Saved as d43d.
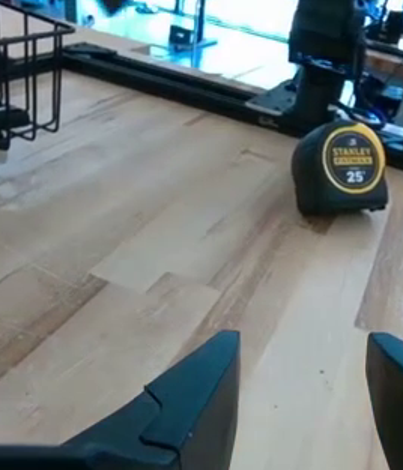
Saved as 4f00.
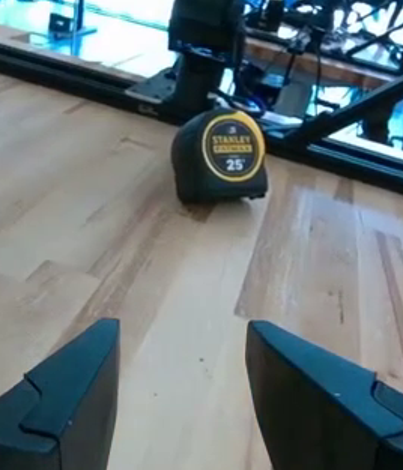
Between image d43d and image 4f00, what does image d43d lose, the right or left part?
right

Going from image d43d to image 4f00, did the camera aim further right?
yes

